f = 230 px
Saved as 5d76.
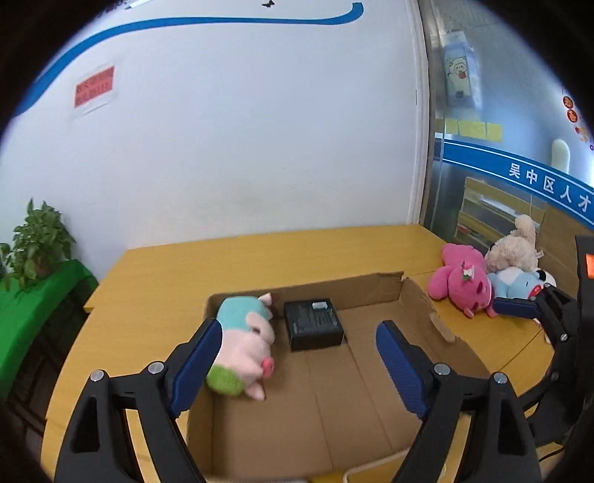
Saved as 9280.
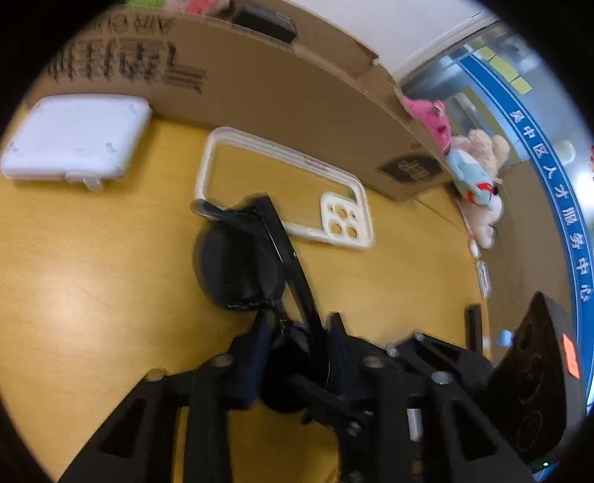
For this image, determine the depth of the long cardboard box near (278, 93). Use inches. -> about 4.6 inches
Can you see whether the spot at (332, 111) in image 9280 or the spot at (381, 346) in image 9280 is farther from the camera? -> the spot at (381, 346) in image 9280
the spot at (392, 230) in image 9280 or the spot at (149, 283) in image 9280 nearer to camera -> the spot at (149, 283) in image 9280
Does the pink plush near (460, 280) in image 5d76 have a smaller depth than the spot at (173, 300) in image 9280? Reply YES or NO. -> NO
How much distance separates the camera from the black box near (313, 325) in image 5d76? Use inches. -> about 15.9 inches
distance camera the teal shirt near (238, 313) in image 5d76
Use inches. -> about 14.0 inches
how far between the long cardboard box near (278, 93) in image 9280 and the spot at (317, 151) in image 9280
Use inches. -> about 2.7 inches
